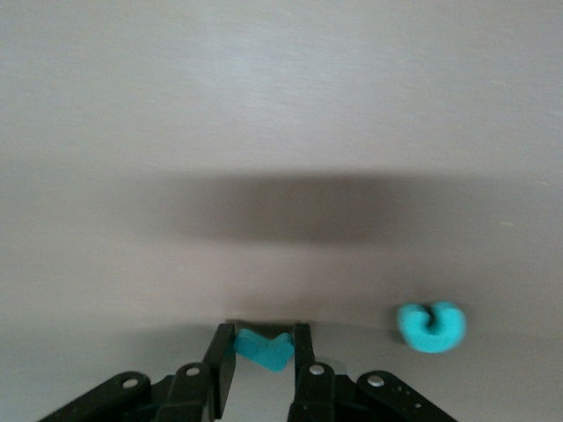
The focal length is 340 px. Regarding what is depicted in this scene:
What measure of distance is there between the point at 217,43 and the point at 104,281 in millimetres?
117

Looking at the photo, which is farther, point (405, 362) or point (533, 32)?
point (405, 362)

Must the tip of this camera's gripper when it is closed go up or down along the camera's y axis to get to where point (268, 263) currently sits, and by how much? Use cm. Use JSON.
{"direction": "up", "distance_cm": 4.1}

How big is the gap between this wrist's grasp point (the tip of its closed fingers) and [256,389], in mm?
24

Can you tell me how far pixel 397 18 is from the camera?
12.8 centimetres

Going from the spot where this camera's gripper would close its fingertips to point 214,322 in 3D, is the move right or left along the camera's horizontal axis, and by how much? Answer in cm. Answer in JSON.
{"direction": "left", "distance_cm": 2.3}

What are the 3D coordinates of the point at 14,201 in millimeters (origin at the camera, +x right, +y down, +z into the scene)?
(-122, -6, 152)

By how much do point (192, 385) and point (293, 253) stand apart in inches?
2.59

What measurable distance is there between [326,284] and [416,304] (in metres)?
0.041

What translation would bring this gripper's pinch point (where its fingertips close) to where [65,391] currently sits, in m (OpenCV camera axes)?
(-0.101, 0.028, 0.009)

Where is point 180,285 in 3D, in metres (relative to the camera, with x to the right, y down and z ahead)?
(-0.048, 0.033, 0.157)

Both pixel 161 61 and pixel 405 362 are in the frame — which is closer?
pixel 161 61

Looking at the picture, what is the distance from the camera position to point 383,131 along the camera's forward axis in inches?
5.41

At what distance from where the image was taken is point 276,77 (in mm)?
135

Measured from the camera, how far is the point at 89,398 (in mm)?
101

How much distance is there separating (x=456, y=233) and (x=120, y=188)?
0.481 ft

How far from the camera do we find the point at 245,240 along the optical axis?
151 millimetres

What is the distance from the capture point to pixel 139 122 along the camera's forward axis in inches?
5.59

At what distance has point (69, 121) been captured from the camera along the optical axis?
14.3 cm

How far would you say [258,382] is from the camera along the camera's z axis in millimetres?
166

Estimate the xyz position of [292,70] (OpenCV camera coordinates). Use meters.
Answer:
(0.003, -0.057, 0.134)

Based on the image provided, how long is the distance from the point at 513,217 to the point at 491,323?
0.049 meters

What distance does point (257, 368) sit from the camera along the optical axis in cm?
16.5

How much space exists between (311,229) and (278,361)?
2.40 inches
